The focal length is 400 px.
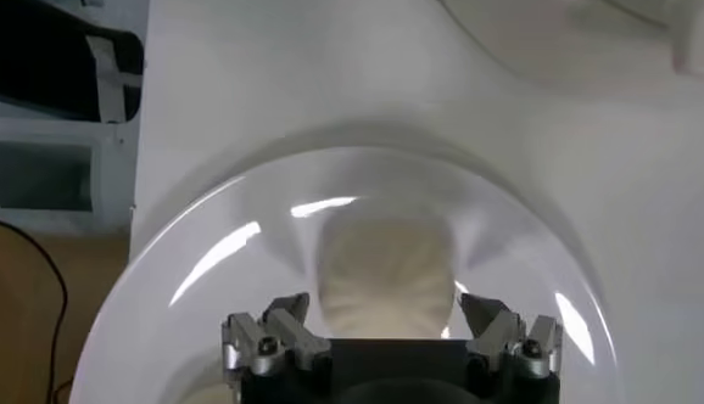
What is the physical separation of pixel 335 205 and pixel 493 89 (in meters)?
0.13

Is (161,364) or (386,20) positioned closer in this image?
(161,364)

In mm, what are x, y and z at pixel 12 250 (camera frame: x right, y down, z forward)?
(-822, 117, 990)

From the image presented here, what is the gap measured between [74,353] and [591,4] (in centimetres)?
114.8

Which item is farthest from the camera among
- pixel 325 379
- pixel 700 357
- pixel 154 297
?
pixel 700 357

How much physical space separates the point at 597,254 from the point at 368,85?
19.0 centimetres

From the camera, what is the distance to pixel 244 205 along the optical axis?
229 mm

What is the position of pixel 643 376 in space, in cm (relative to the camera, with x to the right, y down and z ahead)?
(19.7, 11.8, 25.8)

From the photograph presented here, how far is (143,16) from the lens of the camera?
77.2 centimetres

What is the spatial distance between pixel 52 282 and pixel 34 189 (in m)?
0.34

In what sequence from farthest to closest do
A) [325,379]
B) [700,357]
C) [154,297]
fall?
[700,357] → [154,297] → [325,379]

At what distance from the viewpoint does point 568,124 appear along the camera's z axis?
263 millimetres

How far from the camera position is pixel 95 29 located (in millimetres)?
735

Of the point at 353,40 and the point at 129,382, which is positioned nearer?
the point at 129,382

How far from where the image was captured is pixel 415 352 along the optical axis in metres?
0.15

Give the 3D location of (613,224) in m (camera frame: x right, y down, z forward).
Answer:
(0.177, 0.015, 0.261)

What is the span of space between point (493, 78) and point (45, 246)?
104.4cm

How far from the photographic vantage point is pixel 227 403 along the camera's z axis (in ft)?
0.71

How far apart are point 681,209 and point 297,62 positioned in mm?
278

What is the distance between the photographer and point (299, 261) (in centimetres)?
24.3

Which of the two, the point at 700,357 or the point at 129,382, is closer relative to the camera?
the point at 129,382

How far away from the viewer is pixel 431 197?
0.24 m

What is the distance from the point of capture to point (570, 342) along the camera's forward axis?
243 millimetres
